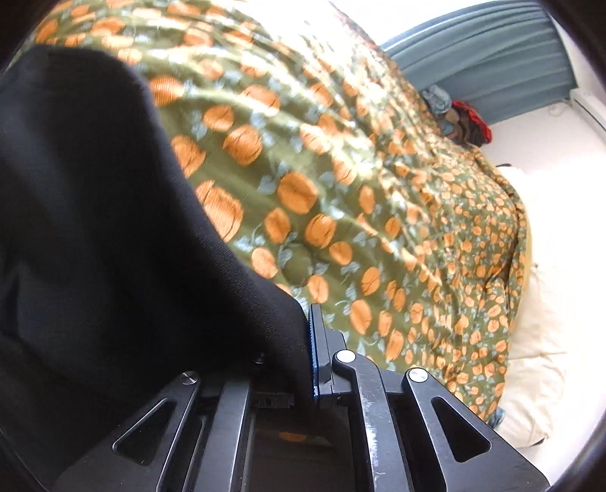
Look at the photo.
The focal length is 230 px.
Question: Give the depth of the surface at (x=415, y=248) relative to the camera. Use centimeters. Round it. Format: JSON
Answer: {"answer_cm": 39}

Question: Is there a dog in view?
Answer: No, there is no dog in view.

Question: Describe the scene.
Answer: A dark gripper is holding or touching a piece of black fabric over a bed. The bed has a green cover with an orange and pale blue pattern. Behind it are white walls, a blue window covering and a small pile of cloth-like items.

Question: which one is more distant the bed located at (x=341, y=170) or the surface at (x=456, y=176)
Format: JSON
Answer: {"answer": "surface at (x=456, y=176)"}

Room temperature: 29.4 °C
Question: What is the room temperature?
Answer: 29.4 °C

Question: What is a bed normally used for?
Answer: It is used for sleeping or resting.

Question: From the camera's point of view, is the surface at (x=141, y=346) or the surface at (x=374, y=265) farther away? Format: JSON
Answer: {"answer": "surface at (x=374, y=265)"}

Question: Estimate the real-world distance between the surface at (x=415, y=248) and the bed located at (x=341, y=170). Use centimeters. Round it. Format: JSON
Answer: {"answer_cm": 23}

